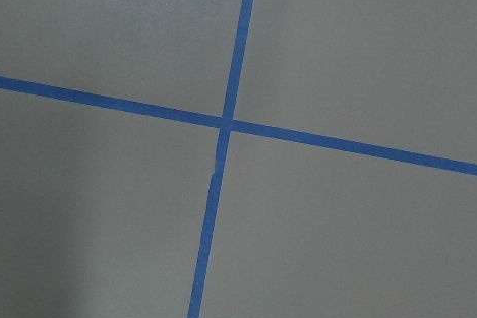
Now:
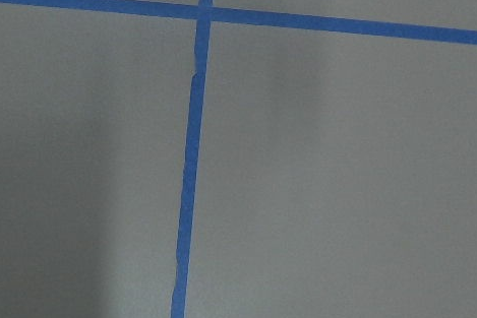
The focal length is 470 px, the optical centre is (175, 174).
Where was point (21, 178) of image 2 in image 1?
[59, 248]
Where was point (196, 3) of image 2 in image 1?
[219, 115]
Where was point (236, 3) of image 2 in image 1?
[252, 117]
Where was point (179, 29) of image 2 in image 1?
[200, 133]
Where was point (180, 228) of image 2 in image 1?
[191, 300]
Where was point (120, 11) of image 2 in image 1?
[156, 115]
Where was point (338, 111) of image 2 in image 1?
[327, 211]
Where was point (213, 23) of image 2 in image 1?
[232, 132]
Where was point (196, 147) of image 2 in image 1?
[210, 233]
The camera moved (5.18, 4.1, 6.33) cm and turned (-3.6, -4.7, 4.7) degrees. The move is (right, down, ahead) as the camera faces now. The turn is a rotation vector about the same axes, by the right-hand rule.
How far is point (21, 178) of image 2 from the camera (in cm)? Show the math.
In image 1: (59, 248)
Lens distortion: small
With the camera's turn undone = (59, 248) rotated by (3.6, 4.7, -4.7) degrees = (105, 225)
Disparity in x = 105 - 21 = 84 px
Pixels from centre = 105 - 175 = -70 px
Depth = (focal length * move right - pixels from centre * move ahead) / disparity = (470 * 5.18 - (-70) * 6.33) / 84 = (2434.6 - (-443.1)) / 84 = 2877.7 / 84 = 34.3 cm
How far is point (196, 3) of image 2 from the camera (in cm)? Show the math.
In image 1: (219, 115)
Lens distortion: small
With the camera's turn undone = (219, 115) rotated by (3.6, 4.7, -4.7) degrees = (253, 79)
Disparity in y = 79 - 3 = 76 px
Pixels from centre = 79 - 174 = -95 px
Depth = (focal length * move down - pixels from centre * move ahead) / disparity = (470 * 4.1 - (-95) * 6.33) / 76 = (1927 - (-601.35)) / 76 = 2528.35 / 76 = 33.3 cm
